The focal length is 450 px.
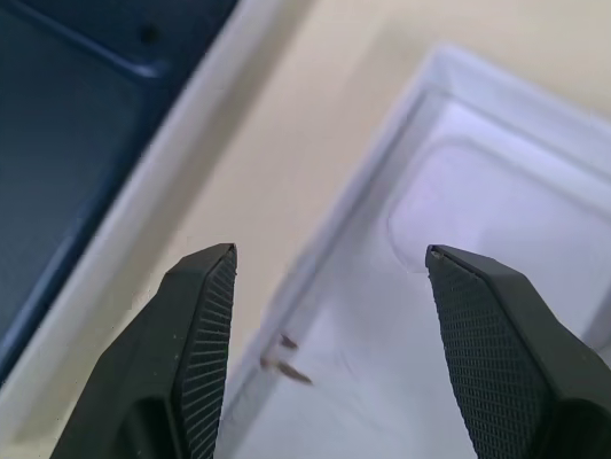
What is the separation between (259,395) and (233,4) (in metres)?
0.118

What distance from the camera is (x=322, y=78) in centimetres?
13.6

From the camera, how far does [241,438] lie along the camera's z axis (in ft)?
0.414

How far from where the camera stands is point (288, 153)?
0.443 ft

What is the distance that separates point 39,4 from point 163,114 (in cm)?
5.5

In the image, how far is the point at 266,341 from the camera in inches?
5.06

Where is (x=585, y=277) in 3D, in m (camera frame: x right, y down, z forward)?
(0.073, 0.012, 0.120)

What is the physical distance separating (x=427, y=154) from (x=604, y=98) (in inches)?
1.91

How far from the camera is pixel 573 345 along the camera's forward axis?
65 mm

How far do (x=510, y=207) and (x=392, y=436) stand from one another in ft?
0.224

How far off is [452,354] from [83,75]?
0.429 feet

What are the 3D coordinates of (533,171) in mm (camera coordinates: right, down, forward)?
(62, -16, 124)

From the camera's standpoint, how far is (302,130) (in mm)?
135

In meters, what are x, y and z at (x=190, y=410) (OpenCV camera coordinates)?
(-0.016, 0.025, 0.063)

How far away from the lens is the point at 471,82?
125 millimetres

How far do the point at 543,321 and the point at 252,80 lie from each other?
0.105 m

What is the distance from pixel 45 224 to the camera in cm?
13.2

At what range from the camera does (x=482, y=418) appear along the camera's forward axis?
7.6 centimetres
